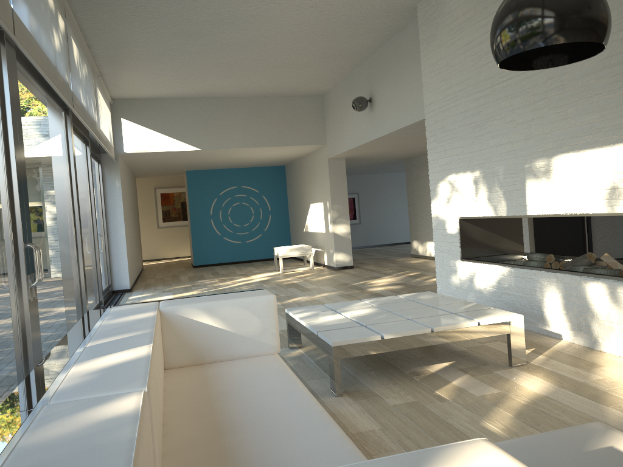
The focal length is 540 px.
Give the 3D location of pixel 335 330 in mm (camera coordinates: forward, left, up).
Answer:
(3253, -145, -627)

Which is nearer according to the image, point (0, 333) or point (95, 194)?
point (0, 333)

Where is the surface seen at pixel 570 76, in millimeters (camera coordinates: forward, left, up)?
(3518, -1688, 980)

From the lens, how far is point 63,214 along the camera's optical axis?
14.0 ft

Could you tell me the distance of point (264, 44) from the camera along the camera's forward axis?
636cm

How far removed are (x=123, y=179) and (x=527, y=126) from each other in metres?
6.95

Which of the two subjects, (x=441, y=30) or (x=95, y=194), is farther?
(x=95, y=194)

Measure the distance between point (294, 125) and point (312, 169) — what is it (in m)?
1.37

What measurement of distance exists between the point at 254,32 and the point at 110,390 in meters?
5.31

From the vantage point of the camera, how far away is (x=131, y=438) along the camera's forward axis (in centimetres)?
94

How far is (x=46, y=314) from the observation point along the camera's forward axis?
342 cm

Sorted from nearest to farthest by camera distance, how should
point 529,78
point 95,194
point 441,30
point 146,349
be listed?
point 146,349, point 529,78, point 441,30, point 95,194

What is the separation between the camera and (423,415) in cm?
263

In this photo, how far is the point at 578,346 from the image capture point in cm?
359

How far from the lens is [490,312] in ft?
11.2

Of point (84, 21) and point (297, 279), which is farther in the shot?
point (297, 279)

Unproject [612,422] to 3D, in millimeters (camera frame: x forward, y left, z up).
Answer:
(2379, -1326, -863)

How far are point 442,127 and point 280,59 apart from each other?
276 centimetres

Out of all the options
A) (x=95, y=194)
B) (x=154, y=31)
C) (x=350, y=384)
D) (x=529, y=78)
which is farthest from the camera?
(x=95, y=194)

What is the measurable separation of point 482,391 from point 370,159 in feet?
24.9

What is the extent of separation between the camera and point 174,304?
8.07ft

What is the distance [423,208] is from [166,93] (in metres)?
5.04

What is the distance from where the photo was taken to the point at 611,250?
7.63 m
